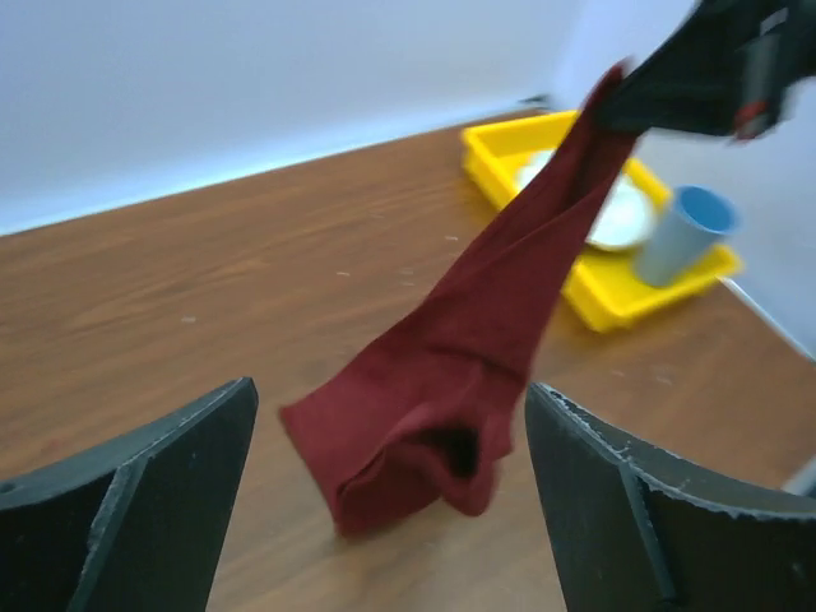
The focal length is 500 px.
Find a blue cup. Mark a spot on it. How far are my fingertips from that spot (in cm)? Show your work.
Where the fingertips would meet: at (388, 392), depth: about 14.8 cm
Blue cup: at (701, 217), depth: about 65.7 cm
Forward = object depth - fingertip depth = 65.7 - 14.8 = 50.9 cm
Right of the fingertips: about 38.9 cm
Down from the fingertips: about -14.8 cm
Straight-line distance = sqrt(forward^2 + right^2 + down^2) = sqrt(50.9^2 + 38.9^2 + (-14.8)^2) = 65.7 cm
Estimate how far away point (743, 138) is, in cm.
25.2
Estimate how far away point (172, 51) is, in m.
0.570
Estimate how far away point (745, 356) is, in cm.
66.7
